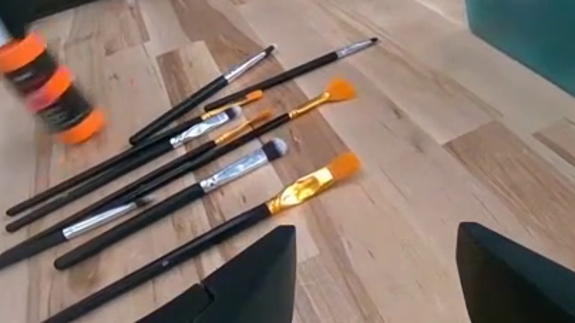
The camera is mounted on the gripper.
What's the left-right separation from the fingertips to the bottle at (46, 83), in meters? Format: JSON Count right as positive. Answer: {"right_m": -0.200}
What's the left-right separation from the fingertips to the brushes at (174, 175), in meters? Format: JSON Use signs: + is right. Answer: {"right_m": -0.111}
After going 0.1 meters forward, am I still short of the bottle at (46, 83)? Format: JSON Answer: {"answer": true}
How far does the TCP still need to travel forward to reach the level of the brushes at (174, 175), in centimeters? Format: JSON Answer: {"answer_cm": 15.9}
